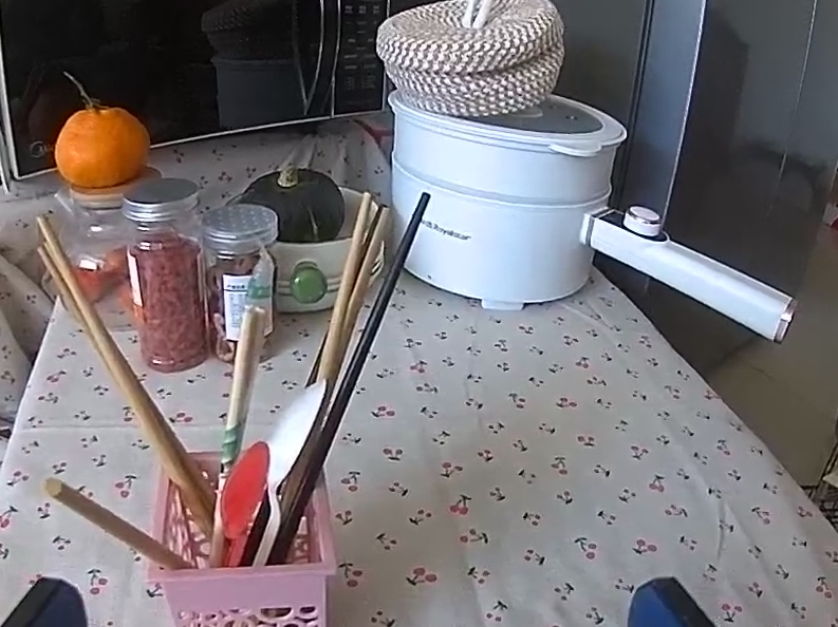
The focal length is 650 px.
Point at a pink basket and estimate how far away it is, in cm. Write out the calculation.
Pixel: (244, 622)
Opposite edges: (153, 578), (329, 585)
Size in the image = √((329 - 153)² + (585 - 578)²) = 176 px
Actual size ≈ 7.2 cm
Distance = focal length × actual size / size in the image = 650 × 7.2 / 176 = 26.6 cm
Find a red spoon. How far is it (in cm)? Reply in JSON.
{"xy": [244, 488], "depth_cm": 19.7}
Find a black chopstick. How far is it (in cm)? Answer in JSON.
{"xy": [320, 440], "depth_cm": 28.3}
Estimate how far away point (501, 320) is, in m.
0.602
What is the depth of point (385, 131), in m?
0.856
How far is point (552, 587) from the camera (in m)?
0.362
